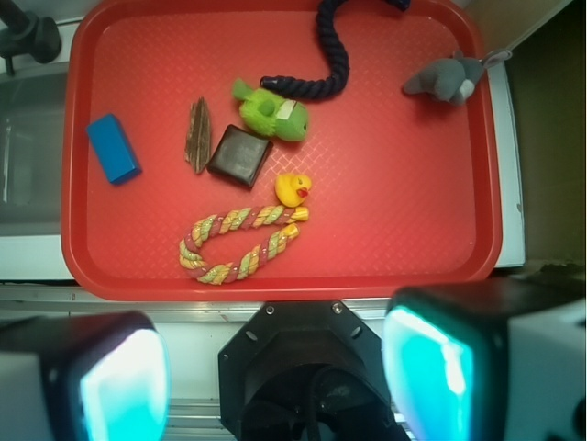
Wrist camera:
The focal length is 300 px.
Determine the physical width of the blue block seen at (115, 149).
3.2 centimetres
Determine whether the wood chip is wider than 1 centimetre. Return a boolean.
True
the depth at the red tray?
28.1 centimetres
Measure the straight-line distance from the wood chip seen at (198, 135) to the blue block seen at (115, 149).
7.7 centimetres
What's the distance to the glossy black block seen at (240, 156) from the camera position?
26.4 centimetres
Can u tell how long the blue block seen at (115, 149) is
6.3 centimetres
